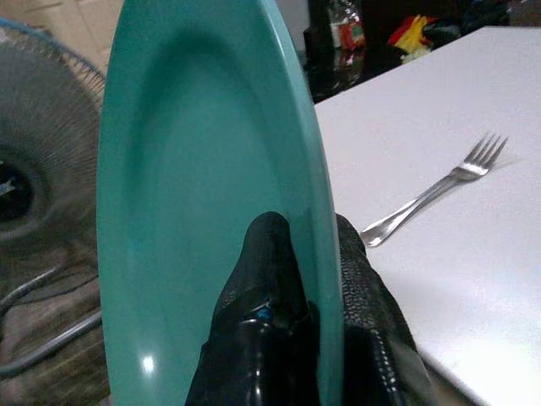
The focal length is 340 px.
1. Looking at this photo, what's the depth of the fork seen at x=434, y=190?
[1] 115.6 cm [2] 63.2 cm [3] 18.9 cm [4] 34.5 cm
[4] 34.5 cm
2. Looking at this photo, what's the depth of pixel x=30, y=348?
[1] 61.6 cm [2] 119.6 cm [3] 16.3 cm [4] 31.7 cm
[1] 61.6 cm
3. Looking at this photo, what's the depth of pixel x=458, y=187?
[1] 65.2 cm [2] 34.4 cm
[2] 34.4 cm
4. Looking at this photo, what's the depth of pixel x=104, y=238?
[1] 43.8 cm [2] 94.3 cm [3] 202.8 cm [4] 20.4 cm
[4] 20.4 cm
5. Looking at this photo, what's the depth of pixel x=493, y=282?
[1] 123.1 cm [2] 56.0 cm [3] 270.3 cm [4] 25.5 cm
[4] 25.5 cm
6. Looking at this photo, what's the depth of pixel x=515, y=338?
[1] 22.0 cm [2] 12.0 cm [3] 6.6 cm
[1] 22.0 cm
7. Pixel x=179, y=288 is how far from the camera?
[1] 7.8 cm [2] 11.5 cm [3] 16.9 cm
[3] 16.9 cm
8. How far would I have to move to get from the fork seen at x=434, y=190 to pixel x=30, y=348 in a straight line?
[1] 71.4 cm [2] 6.9 cm [3] 32.7 cm [4] 15.0 cm
[1] 71.4 cm
